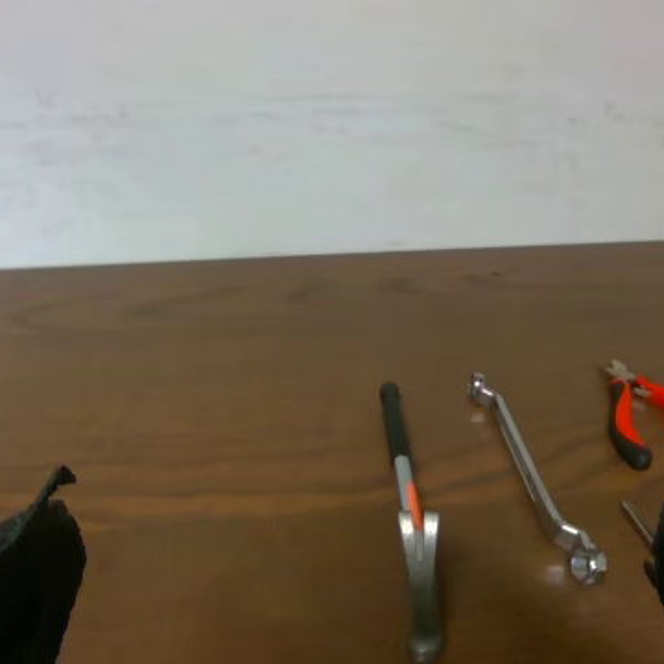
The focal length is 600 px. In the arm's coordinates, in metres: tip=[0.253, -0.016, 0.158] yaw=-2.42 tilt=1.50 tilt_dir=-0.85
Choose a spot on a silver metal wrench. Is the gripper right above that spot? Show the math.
Silver metal wrench: pixel (570, 537)
Spot straight below the gripper: below the picture
Error right in the picture ≈ 0.098 m
Error up in the picture ≈ 0.145 m
Picture right, in the arm's axes = (cos(yaw), sin(yaw)) = (cos(-2.42), sin(-2.42)) = (-0.751, -0.661)
Picture up, in the arm's axes = (-sin(yaw), cos(yaw)) = (0.661, -0.751)
Move = error right × picture right + error up × picture up = 0.098 × (-0.751, -0.661) + 0.145 × (0.661, -0.751) = (0.022, -0.174) m
New position = tip + move = (0.253, -0.016) + (0.022, -0.174) = (0.275, -0.190) m
Length of the move = √(0.022² + (-0.174)²) = 0.175 m
Lined up (within 0.02 m)? 0.175 ≥ 0.02, so no
